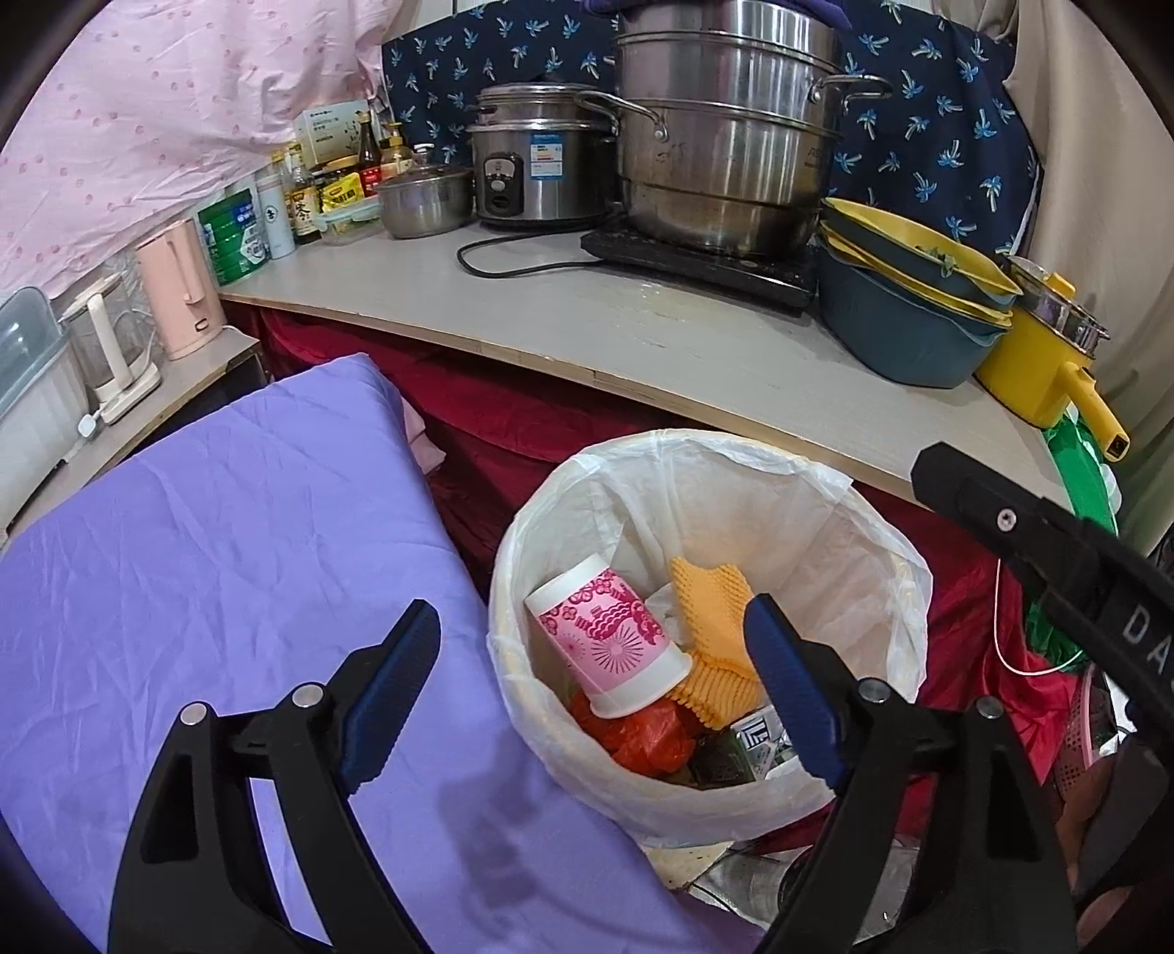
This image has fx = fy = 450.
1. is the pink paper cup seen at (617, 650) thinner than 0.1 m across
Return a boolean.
true
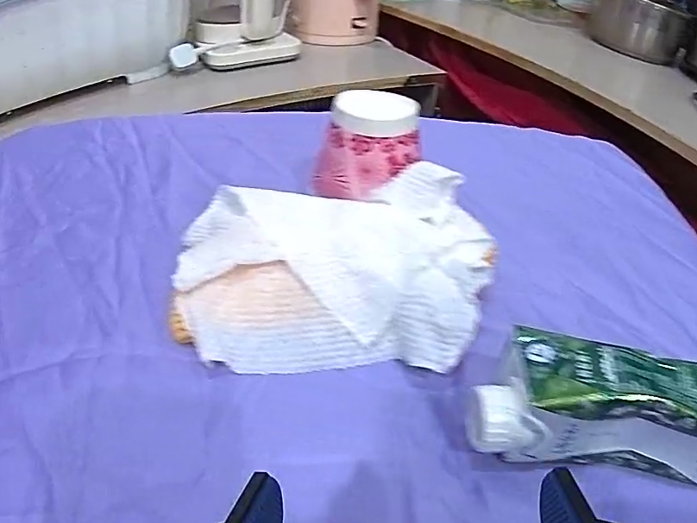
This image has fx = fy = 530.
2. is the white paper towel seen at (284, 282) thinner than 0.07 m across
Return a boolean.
false
